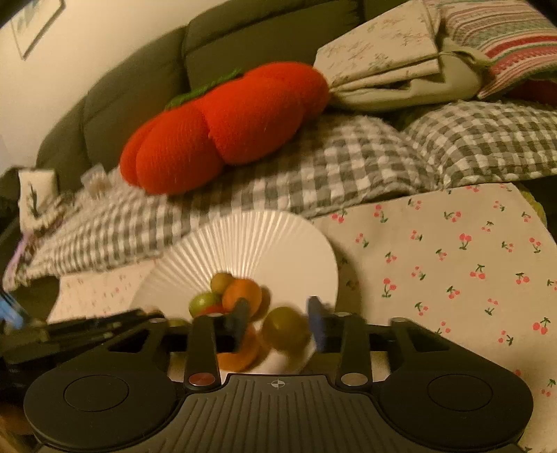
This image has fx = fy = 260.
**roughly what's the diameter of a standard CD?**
A standard CD is 12 cm across.

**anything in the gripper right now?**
Not clear, fruit is right by the jaws

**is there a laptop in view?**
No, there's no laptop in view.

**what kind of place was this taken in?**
It looks like a living area with a sofa, with a patterned cloth laid out in front of the camera.

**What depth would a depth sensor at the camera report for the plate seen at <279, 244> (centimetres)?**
The camera is 25.0 centimetres from the plate seen at <279, 244>.

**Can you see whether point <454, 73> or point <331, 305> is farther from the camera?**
Point <454, 73>.

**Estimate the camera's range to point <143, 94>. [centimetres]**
That's 72.9 centimetres.

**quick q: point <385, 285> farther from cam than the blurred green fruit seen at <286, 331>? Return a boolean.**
true

